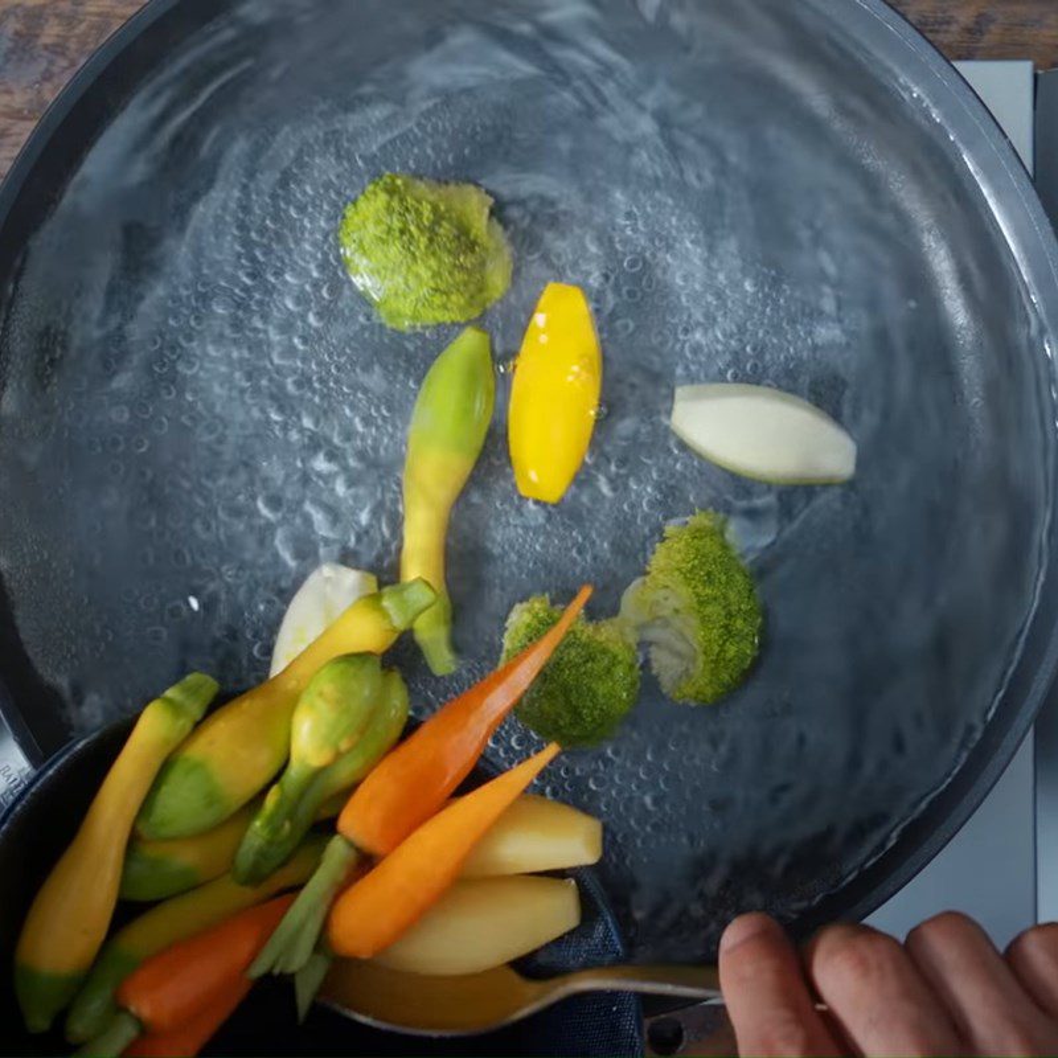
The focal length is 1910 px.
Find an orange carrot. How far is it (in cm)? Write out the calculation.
Position in the image: (442, 749)
Edge pixels: (352, 841), (590, 587)
Apparent size = √((590 − 352)² + (841 − 587)²) = 348 px
Actual size ≈ 8.2 cm
Distance from the camera = focal length × actual size / apparent size = 1910 × 8.2 / 348 = 45.0 cm
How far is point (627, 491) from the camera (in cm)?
53.1
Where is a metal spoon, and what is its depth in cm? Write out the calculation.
Position in the image: (489, 995)
Edge pixels: (319, 999), (716, 983)
Apparent size = √((716 − 319)² + (999 − 983)²) = 397 px
Actual size ≈ 9.3 cm
Distance from the camera = focal length × actual size / apparent size = 1910 × 9.3 / 397 = 44.7 cm
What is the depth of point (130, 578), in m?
0.524
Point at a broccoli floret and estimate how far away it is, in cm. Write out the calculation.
Position in the image: (696, 611)
Edge pixels: (691, 519), (702, 704)
Apparent size = √((702 − 691)² + (704 − 519)²) = 185 px
Actual size ≈ 5.1 cm
Distance from the camera = focal length × actual size / apparent size = 1910 × 5.1 / 185 = 52.7 cm
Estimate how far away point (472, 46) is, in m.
0.529
